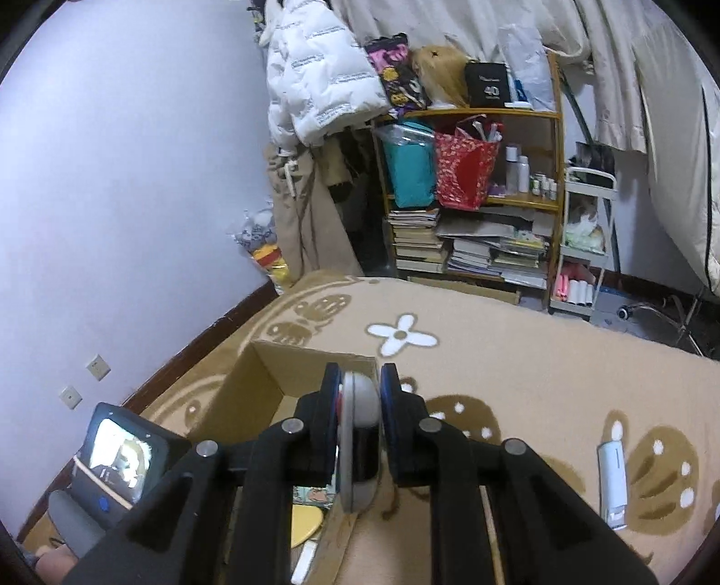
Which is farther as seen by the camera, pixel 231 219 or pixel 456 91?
pixel 231 219

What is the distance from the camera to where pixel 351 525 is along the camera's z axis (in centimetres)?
19.9

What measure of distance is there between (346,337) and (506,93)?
2.949ft

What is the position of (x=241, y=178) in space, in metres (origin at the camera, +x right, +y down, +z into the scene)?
(-0.548, -0.535, 1.150)

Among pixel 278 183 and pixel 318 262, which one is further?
pixel 318 262

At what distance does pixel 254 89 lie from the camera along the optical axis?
1.05 metres

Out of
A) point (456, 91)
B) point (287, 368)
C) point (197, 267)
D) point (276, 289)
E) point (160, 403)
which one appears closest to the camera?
point (287, 368)

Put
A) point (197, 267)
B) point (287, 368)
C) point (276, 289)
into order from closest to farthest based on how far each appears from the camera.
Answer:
1. point (287, 368)
2. point (197, 267)
3. point (276, 289)

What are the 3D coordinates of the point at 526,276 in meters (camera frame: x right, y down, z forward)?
(0.657, -0.068, 0.974)

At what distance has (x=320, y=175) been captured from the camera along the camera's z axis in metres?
1.05

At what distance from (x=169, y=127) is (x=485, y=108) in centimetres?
119.7

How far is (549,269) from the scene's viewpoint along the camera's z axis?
0.91 m

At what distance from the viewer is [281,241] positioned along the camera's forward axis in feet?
3.78

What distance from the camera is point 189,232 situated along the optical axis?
40.15 inches

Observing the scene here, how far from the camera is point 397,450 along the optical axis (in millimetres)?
71

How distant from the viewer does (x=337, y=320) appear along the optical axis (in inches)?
18.95

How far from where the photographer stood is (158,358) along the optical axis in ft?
3.23

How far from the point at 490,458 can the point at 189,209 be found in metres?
1.26

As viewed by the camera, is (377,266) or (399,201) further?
(377,266)

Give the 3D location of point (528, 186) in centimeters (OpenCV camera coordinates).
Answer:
(63.4, -40.2, 86.7)

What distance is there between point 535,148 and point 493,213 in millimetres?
340

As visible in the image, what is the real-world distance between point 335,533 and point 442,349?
0.28 metres

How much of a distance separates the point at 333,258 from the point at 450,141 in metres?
0.68
